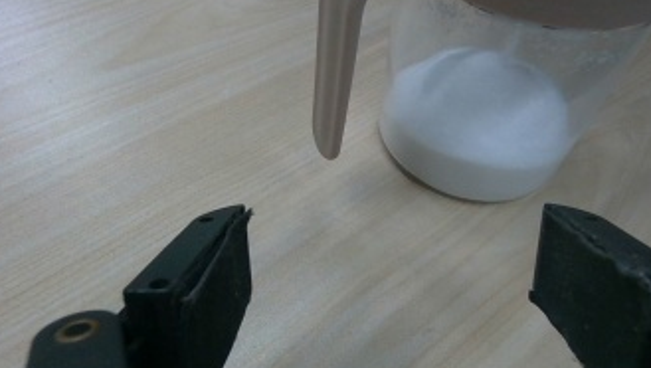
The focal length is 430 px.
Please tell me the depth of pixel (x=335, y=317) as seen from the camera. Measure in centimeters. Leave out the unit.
13.5
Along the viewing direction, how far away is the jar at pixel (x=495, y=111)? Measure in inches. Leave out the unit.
5.1
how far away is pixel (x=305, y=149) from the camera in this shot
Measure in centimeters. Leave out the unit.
18.0
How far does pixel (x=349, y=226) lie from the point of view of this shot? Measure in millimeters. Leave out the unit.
157
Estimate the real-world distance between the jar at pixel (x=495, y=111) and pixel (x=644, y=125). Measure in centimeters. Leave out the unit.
11.6
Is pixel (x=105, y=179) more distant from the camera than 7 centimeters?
yes
